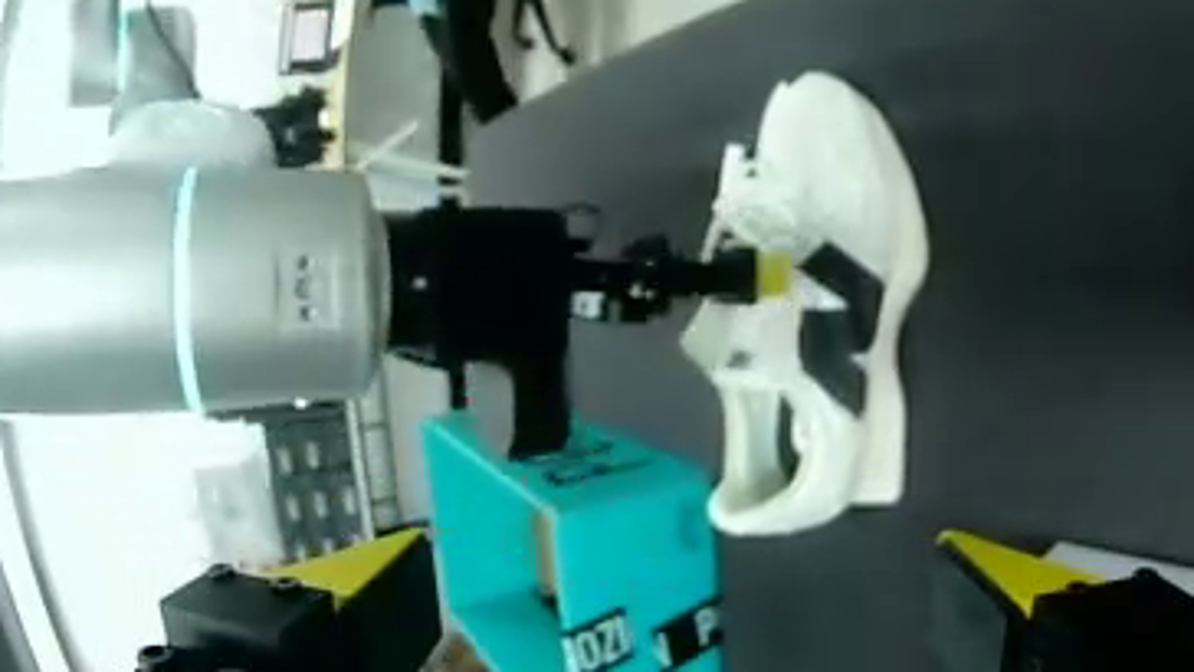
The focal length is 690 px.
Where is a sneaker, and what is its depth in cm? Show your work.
Location: (798, 362)
Edges: (781, 531), (829, 78)
Size in the image = √((829 - 781)² + (531 - 78)²) = 456 px
True size ≈ 28.3 cm
Distance = focal length · true size / size in the image = 690 · 28.3 / 456 = 42.8 cm
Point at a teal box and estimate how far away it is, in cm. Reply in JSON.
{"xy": [608, 657], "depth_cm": 52.7}
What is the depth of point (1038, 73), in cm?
33.9
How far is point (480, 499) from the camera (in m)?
0.871
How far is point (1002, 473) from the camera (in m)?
0.372
